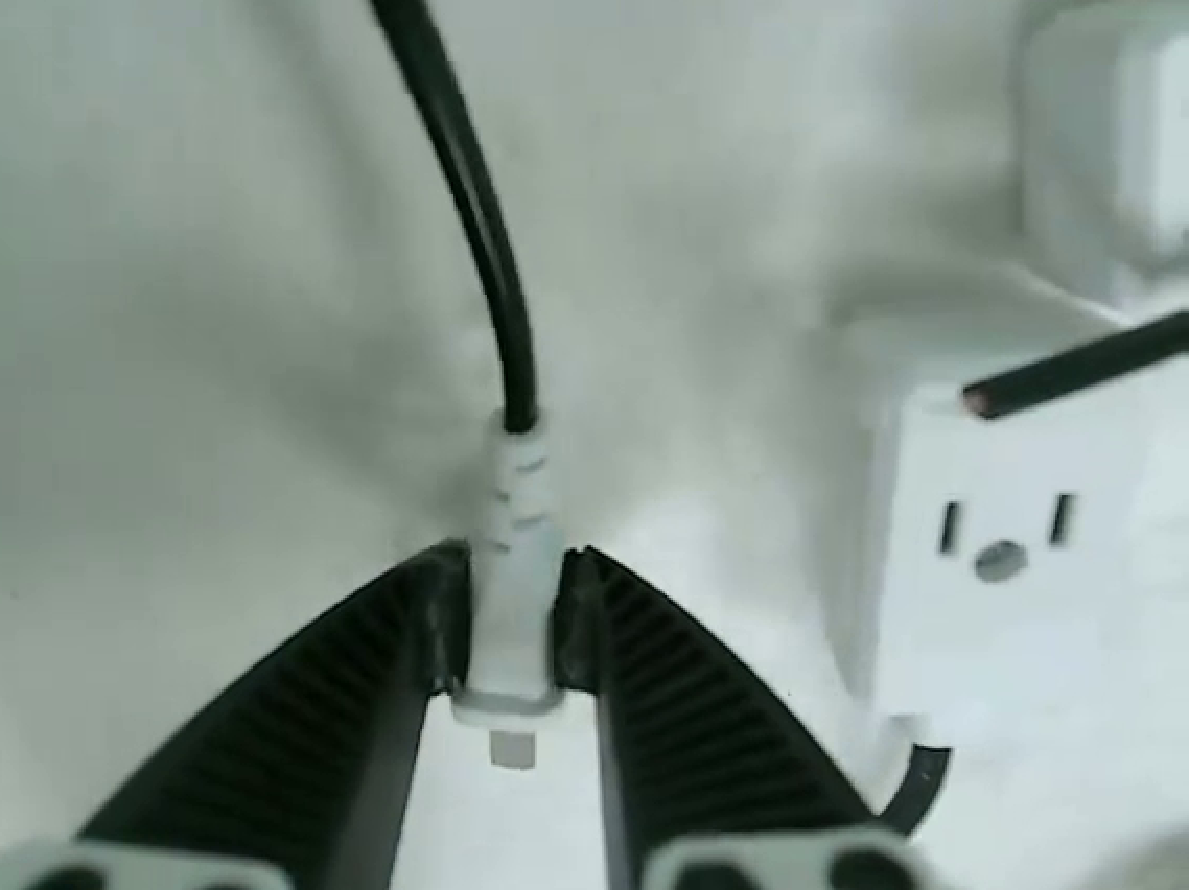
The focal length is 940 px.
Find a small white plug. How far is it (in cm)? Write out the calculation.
Position in the image: (508, 696)
Endpoints: (472, 589), (555, 598)
Apparent span = √((555 - 472)² + (598 - 589)²) = 83 px
Actual span ≈ 1.1 cm
Depth = focal length · actual span / apparent span = 940 · 1.1 / 83 = 12.5 cm
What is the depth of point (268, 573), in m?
0.128
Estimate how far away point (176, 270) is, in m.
0.110
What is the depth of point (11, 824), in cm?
14.8
